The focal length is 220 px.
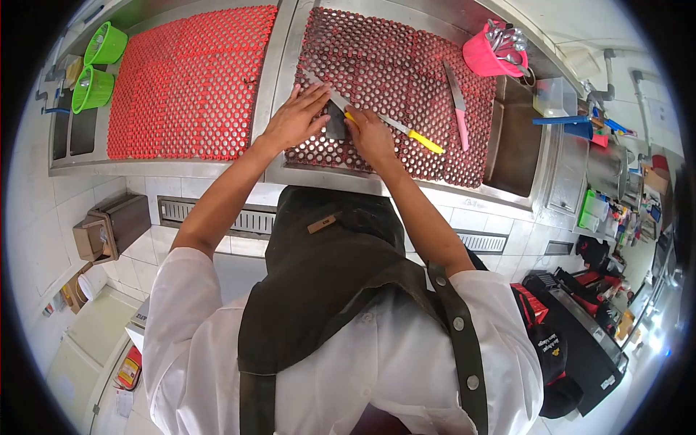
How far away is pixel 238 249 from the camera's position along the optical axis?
4.625 ft

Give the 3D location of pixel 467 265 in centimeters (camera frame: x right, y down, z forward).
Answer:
(21.3, 8.4, 36.3)

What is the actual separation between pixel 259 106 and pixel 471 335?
0.571 metres

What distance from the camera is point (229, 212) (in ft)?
1.149

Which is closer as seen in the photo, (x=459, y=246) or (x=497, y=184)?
(x=459, y=246)

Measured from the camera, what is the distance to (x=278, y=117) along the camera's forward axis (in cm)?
40.2

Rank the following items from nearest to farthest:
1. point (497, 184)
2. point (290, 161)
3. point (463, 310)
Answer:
point (463, 310) → point (290, 161) → point (497, 184)

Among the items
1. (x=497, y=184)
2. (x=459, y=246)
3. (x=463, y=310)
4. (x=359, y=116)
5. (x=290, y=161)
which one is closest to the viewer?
(x=463, y=310)

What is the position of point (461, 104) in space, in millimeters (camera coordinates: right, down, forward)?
(303, -315, 497)

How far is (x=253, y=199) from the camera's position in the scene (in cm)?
135.1

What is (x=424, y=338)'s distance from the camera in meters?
0.170

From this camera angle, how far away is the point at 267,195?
1.374 meters

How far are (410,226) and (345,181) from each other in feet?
0.714

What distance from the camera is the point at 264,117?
17.86 inches

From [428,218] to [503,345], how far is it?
0.264 meters

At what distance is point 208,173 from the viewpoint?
19.15 inches

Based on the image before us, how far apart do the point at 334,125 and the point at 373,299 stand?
0.393 metres

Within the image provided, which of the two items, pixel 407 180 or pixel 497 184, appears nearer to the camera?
pixel 407 180

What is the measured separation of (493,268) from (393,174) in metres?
2.043

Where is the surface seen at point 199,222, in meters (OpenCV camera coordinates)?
(-0.238, 0.004, 0.295)

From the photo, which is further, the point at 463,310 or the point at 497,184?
the point at 497,184

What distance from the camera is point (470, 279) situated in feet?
1.009

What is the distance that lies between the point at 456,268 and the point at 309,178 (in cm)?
38.0
